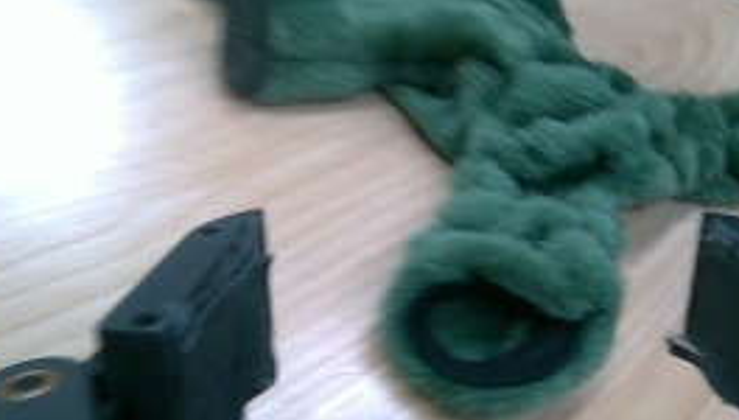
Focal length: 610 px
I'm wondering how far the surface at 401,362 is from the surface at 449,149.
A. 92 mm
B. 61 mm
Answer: A. 92 mm
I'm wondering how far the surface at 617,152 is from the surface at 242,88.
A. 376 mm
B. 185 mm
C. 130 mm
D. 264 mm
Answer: C. 130 mm
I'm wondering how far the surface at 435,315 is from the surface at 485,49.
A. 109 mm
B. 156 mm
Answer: A. 109 mm
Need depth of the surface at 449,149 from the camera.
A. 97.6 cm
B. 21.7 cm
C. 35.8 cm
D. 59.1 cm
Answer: B. 21.7 cm
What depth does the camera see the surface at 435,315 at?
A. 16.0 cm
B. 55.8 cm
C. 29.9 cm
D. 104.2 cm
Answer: A. 16.0 cm
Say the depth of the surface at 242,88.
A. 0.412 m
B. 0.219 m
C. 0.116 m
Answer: B. 0.219 m
